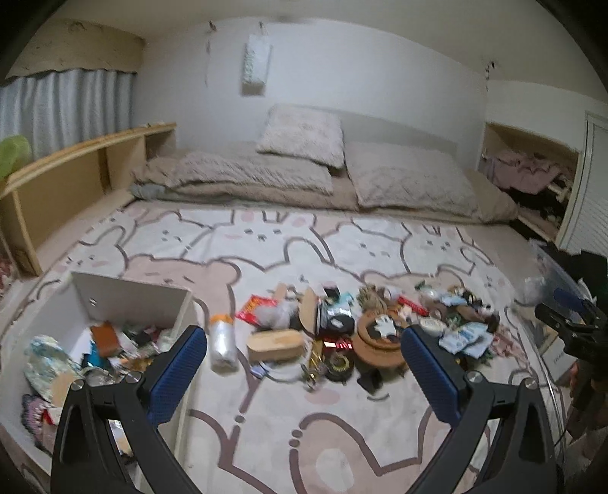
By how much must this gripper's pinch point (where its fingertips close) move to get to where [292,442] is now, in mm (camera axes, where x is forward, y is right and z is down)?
(96, -11, 194)

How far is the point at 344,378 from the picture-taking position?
1.045 ft

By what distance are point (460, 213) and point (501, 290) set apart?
1.704 ft

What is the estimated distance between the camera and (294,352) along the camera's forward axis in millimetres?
331

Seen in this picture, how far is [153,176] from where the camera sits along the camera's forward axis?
773 millimetres

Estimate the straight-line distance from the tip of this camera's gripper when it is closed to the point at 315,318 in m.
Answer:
0.275

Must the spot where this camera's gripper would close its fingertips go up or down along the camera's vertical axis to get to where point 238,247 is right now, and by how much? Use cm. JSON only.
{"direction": "up", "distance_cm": 6.9}

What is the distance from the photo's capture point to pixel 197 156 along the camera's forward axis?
2.625 ft

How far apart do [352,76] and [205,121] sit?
2.738 feet

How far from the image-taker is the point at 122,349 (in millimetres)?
247

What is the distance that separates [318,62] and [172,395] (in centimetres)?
136.0

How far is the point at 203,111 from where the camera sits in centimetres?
100.3

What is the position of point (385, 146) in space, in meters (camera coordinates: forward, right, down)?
(1.022, 0.423, -0.576)

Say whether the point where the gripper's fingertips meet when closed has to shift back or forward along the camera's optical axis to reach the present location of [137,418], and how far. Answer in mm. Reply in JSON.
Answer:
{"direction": "back", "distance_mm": 85}

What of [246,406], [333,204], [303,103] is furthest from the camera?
[303,103]

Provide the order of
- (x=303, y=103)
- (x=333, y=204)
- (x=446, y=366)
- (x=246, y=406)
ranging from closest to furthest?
(x=446, y=366) → (x=246, y=406) → (x=333, y=204) → (x=303, y=103)

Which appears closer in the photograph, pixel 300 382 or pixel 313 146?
pixel 300 382

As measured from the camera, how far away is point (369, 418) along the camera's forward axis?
0.846 ft

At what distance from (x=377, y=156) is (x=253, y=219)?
0.657m

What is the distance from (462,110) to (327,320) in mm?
1574

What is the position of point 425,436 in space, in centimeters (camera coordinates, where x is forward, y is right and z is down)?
(22.2, 17.5, 24.7)

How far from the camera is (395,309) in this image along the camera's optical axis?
0.428 metres

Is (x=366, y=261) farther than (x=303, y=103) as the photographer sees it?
No

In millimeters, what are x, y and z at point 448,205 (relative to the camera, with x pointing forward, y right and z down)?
(899, 675, -253)

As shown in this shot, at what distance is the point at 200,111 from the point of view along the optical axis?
99.9 cm

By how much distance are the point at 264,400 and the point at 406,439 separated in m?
0.208
